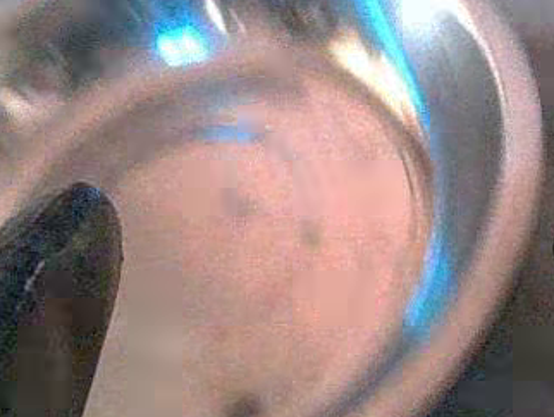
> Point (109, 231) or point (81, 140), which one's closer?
Point (109, 231).
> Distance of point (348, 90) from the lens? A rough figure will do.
17 centimetres.
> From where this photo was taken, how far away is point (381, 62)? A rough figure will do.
16 centimetres.
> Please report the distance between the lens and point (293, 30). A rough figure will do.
17 centimetres.
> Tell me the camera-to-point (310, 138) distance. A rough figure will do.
17 centimetres.
